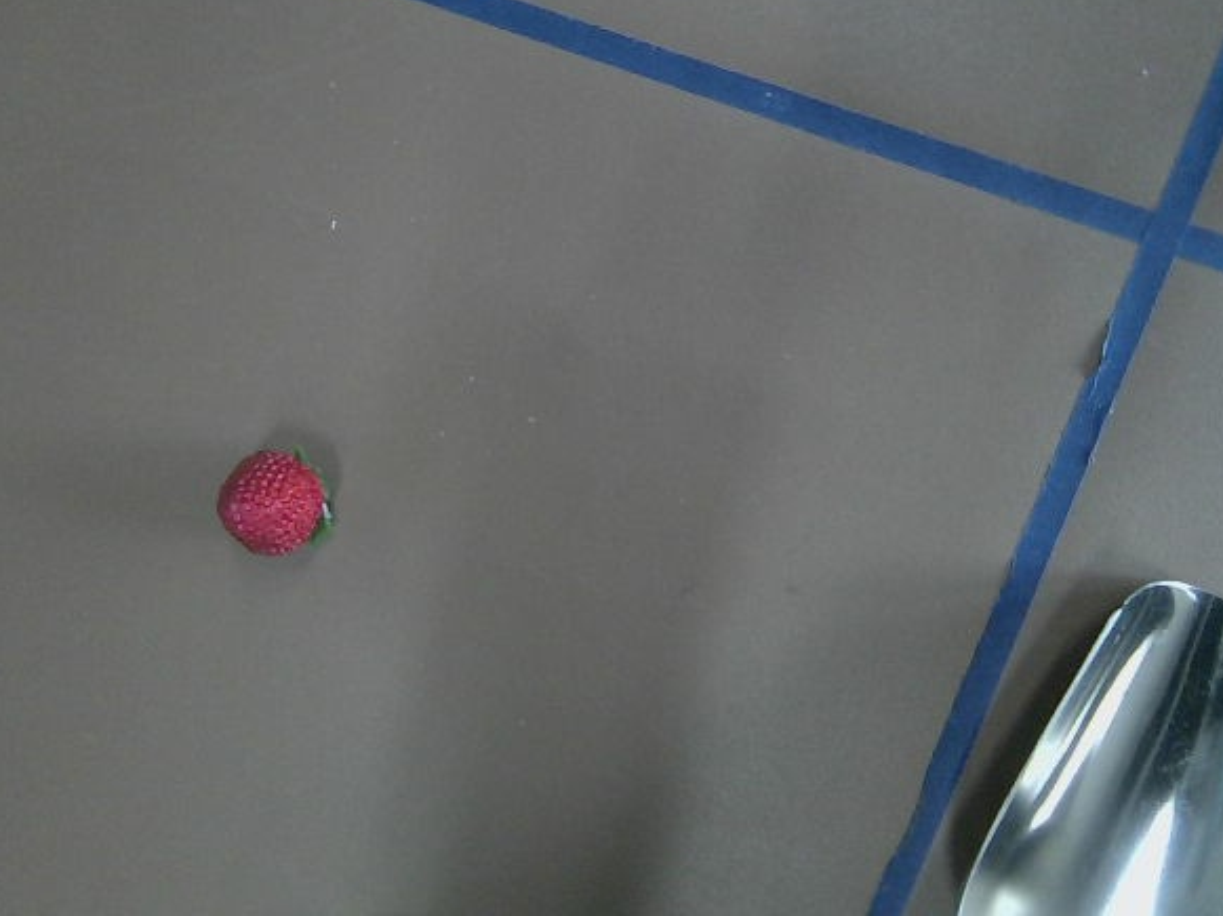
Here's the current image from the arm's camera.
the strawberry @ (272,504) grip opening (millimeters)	31
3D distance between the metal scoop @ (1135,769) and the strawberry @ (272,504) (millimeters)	263
